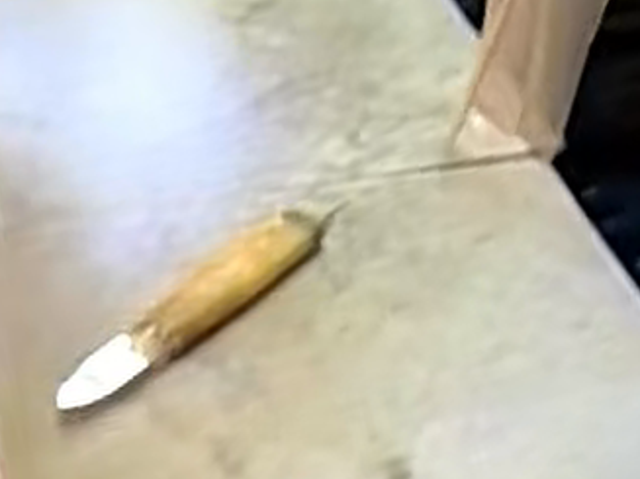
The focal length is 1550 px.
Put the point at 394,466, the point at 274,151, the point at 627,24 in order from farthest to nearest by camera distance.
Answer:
1. the point at 627,24
2. the point at 274,151
3. the point at 394,466

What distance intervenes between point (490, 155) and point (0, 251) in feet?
0.850

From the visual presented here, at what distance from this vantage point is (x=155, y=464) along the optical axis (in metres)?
0.632

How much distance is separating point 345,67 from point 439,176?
12.0cm

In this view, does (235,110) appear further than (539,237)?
Yes

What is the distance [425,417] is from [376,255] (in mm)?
119

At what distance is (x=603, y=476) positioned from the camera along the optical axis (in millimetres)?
615

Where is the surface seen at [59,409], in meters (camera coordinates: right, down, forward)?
(-0.108, 0.071, 0.650)

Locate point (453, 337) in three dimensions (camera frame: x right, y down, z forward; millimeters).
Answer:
(59, 44, 688)

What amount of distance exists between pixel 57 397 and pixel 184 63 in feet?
1.047

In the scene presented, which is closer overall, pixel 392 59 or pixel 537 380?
pixel 537 380

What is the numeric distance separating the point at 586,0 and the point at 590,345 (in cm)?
17.4

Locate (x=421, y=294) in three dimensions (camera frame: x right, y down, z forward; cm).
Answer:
(4.7, 2.5, 71.6)

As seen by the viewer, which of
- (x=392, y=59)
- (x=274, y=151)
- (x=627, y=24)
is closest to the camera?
(x=274, y=151)

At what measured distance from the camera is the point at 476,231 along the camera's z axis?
0.766m

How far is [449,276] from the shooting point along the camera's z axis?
28.67 inches

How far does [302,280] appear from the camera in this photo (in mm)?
724

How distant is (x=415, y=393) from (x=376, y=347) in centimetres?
3.8

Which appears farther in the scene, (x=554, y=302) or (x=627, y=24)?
(x=627, y=24)

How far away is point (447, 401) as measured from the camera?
25.73 inches

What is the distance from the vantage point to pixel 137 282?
740 millimetres

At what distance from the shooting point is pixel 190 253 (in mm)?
744

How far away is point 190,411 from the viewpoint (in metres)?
0.657
